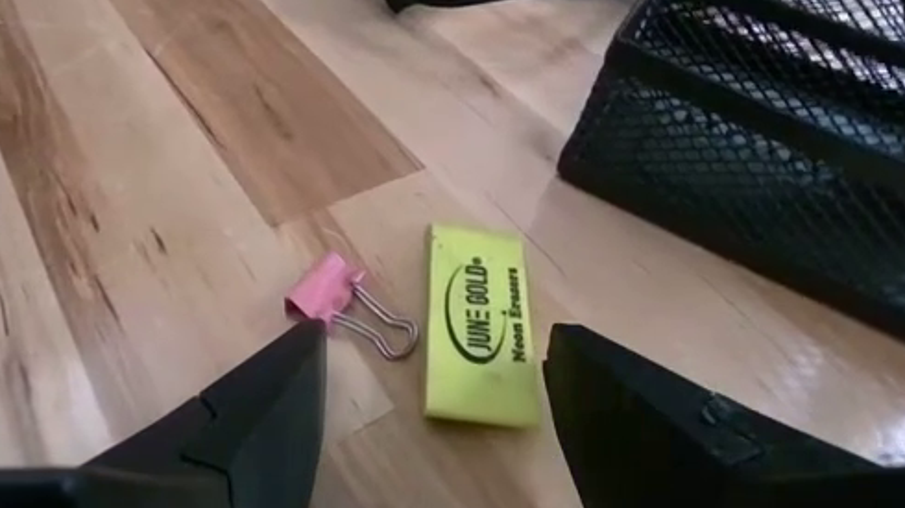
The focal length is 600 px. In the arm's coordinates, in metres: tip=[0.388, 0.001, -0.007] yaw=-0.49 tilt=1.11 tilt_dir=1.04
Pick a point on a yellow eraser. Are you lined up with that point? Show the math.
Yellow eraser: at (482, 370)
Going straight down, the gripper lands at: (444, 345)
Offset right in the image ≈ 0.007 m
Offset up in the image ≈ -0.004 m
Image right, in the arm's axes = (cos(yaw), sin(yaw)) = (cos(-0.49), sin(-0.49)) = (0.882, -0.471)
Image up, in the arm's axes = (-sin(yaw), cos(yaw)) = (0.471, 0.882)
Move = offset right · image right + offset up · image up = 0.007 · (0.882, -0.471) + (-0.004) · (0.471, 0.882) = (0.004, -0.007) m
Goal = tip + move = (0.388, 0.001) + (0.004, -0.007) = (0.392, -0.006) m
Distance to move = √(0.004² + (-0.007)²) = 0.008 m
Lined up (within 0.02 m)? 0.008 < 0.02, so yes
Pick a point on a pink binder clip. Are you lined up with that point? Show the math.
Pink binder clip: at (320, 298)
Going straight down, the gripper lands at: (444, 345)
Offset right in the image ≈ -0.024 m
Offset up in the image ≈ 0.013 m
Image right, in the arm's axes = (cos(yaw), sin(yaw)) = (cos(-0.49), sin(-0.49)) = (0.882, -0.471)
Image up, in the arm's axes = (-sin(yaw), cos(yaw)) = (0.471, 0.882)
Move = offset right · image right + offset up · image up = -0.024 · (0.882, -0.471) + 0.013 · (0.471, 0.882) = (-0.015, 0.023) m
Goal = tip + move = (0.388, 0.001) + (-0.015, 0.023) = (0.373, 0.024) m
Distance to move = √((-0.015)² + 0.023²) = 0.027 m
Lined up (within 0.02 m)? 0.027 ≥ 0.02, so no
